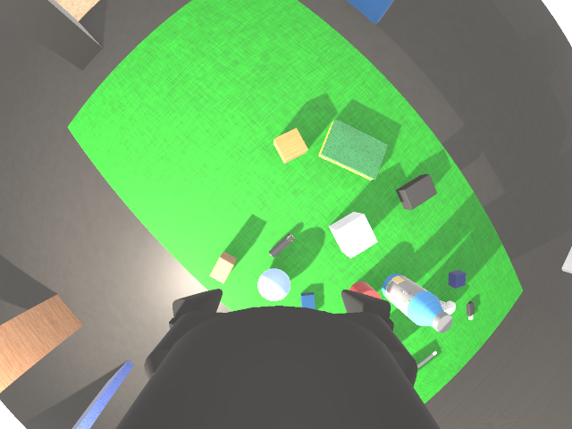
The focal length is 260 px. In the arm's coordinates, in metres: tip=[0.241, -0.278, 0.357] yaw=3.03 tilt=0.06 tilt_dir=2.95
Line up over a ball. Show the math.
Ball: at (273, 284)
Spot straight below the gripper: (272, 227)
Error right in the image ≈ 0.002 m
Error up in the image ≈ -0.086 m
Image right, in the arm's axes = (cos(yaw), sin(yaw)) = (cos(3.03), sin(3.03)) = (-0.994, 0.111)
Image up, in the arm's axes = (-sin(yaw), cos(yaw)) = (-0.111, -0.994)
Move = error right × image right + error up × image up = 0.002 × (-0.994, 0.111) + (-0.086) × (-0.111, -0.994) = (0.008, 0.086) m
Target = tip + move = (0.241, -0.278) + (0.008, 0.086) = (0.249, -0.192) m
Distance to move = √(0.008² + 0.086²) = 0.086 m
Lined up before moving (within 0.02 m)? 0.086 ≥ 0.02, so no
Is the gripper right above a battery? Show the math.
Battery: at (281, 245)
Spot straight below the gripper: (272, 227)
Error right in the image ≈ 0.016 m
Error up in the image ≈ -0.029 m
Image right, in the arm's axes = (cos(yaw), sin(yaw)) = (cos(3.03), sin(3.03)) = (-0.994, 0.111)
Image up, in the arm's axes = (-sin(yaw), cos(yaw)) = (-0.111, -0.994)
Move = error right × image right + error up × image up = 0.016 × (-0.994, 0.111) + (-0.029) × (-0.111, -0.994) = (-0.013, 0.031) m
Target = tip + move = (0.241, -0.278) + (-0.013, 0.031) = (0.228, -0.247) m
Distance to move = √((-0.013)² + 0.031²) = 0.034 m
Lined up (within 0.02 m)? 0.034 ≥ 0.02, so no
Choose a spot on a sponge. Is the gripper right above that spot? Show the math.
Sponge: at (353, 149)
Spot straight below the gripper: (272, 227)
Error right in the image ≈ 0.140 m
Error up in the image ≈ 0.137 m
Image right, in the arm's axes = (cos(yaw), sin(yaw)) = (cos(3.03), sin(3.03)) = (-0.994, 0.111)
Image up, in the arm's axes = (-sin(yaw), cos(yaw)) = (-0.111, -0.994)
Move = error right × image right + error up × image up = 0.140 × (-0.994, 0.111) + 0.137 × (-0.111, -0.994) = (-0.154, -0.121) m
Target = tip + move = (0.241, -0.278) + (-0.154, -0.121) = (0.087, -0.399) m
Distance to move = √((-0.154)² + (-0.121)²) = 0.196 m
Lined up (within 0.02 m)? 0.196 ≥ 0.02, so no
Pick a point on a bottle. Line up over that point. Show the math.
Bottle: at (416, 303)
Spot straight below the gripper: (272, 227)
Error right in the image ≈ 0.224 m
Error up in the image ≈ -0.109 m
Image right, in the arm's axes = (cos(yaw), sin(yaw)) = (cos(3.03), sin(3.03)) = (-0.994, 0.111)
Image up, in the arm's axes = (-sin(yaw), cos(yaw)) = (-0.111, -0.994)
Move = error right × image right + error up × image up = 0.224 × (-0.994, 0.111) + (-0.109) × (-0.111, -0.994) = (-0.211, 0.133) m
Target = tip + move = (0.241, -0.278) + (-0.211, 0.133) = (0.030, -0.145) m
Distance to move = √((-0.211)² + 0.133²) = 0.249 m
Lined up before moving (within 0.02 m)? 0.249 ≥ 0.02, so no
